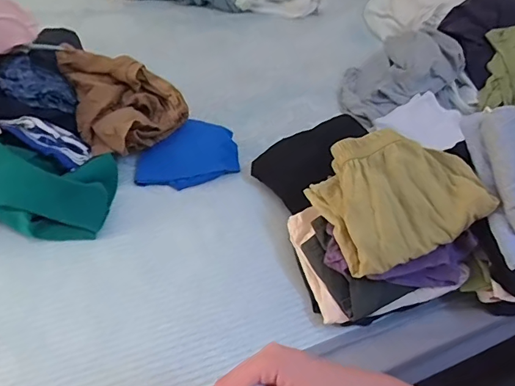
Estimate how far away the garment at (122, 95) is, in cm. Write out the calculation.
Edge pixels: (56, 53), (188, 116)
Actual size ≈ 25.4 cm
Size in pixels = √((188 - 56)² + (116 - 53)²) = 146 px
Focal length ≈ 450 px
Distance from the camera = focal length × actual size / size in pixels = 450 × 25.4 / 146 = 78.3 cm
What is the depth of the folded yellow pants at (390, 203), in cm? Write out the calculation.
Edge pixels: (336, 242), (469, 165)
Actual size ≈ 20.0 cm
Size in pixels = √((469 - 336)² + (242 - 165)²) = 154 px
Distance from the camera = focal length × actual size / size in pixels = 450 × 20.0 / 154 = 58.4 cm
